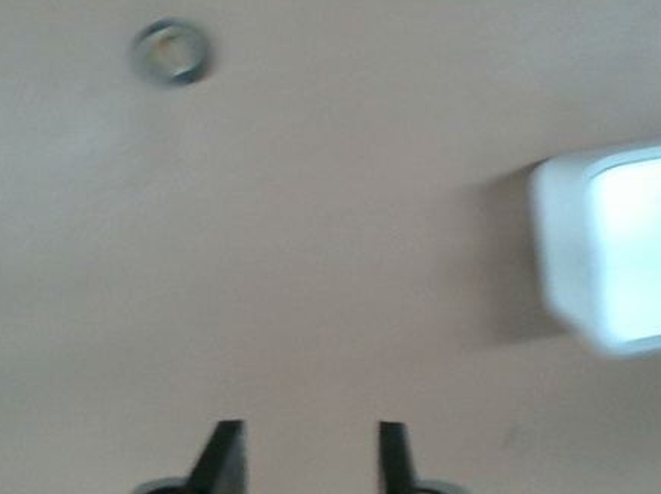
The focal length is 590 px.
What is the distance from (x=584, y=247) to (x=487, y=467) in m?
0.263

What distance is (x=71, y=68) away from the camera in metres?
0.505

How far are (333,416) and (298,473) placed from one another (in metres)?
0.069

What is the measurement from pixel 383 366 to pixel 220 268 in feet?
0.581

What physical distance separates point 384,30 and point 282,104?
10.7 cm

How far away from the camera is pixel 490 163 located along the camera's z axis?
0.518 metres

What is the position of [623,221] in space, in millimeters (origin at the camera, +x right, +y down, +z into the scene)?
(205, -18, 404)

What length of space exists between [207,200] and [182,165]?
37 mm

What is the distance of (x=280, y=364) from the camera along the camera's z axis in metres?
0.550

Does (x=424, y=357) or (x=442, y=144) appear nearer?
(x=442, y=144)

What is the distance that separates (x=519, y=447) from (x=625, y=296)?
222 millimetres

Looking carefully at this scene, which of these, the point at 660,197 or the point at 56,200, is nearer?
the point at 660,197

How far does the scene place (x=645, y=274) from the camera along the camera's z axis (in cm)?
41.1

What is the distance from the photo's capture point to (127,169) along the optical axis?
51.9 cm

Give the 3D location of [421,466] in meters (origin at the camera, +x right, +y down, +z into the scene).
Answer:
(0.089, 0.215, 0.567)

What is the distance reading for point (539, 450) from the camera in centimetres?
56.4

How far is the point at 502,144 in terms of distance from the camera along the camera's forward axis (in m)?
0.515

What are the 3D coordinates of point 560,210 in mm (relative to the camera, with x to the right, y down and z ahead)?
(183, -29, 462)

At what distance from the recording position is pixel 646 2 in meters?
0.495

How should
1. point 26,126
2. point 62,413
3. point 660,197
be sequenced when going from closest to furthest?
point 660,197, point 26,126, point 62,413

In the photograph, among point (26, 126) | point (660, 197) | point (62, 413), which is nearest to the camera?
point (660, 197)

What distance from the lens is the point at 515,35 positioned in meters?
0.500

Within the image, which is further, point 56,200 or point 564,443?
point 564,443
